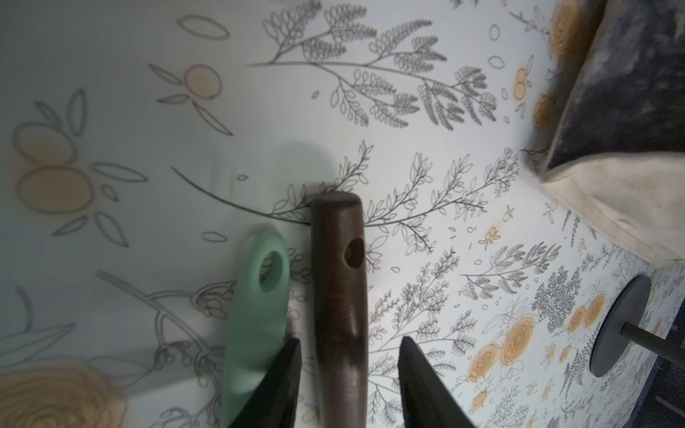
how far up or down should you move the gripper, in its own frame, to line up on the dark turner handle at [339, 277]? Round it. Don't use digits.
up: three centimetres

